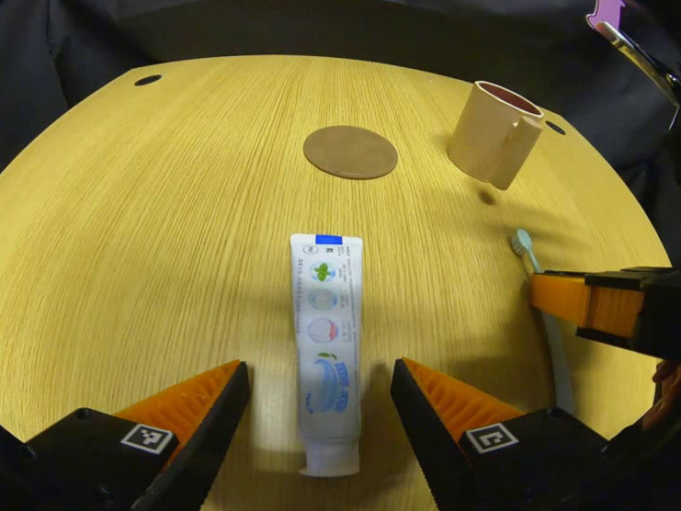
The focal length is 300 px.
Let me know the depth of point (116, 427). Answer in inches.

2.3 in

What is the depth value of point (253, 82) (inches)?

13.8 in

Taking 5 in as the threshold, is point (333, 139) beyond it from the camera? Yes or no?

yes

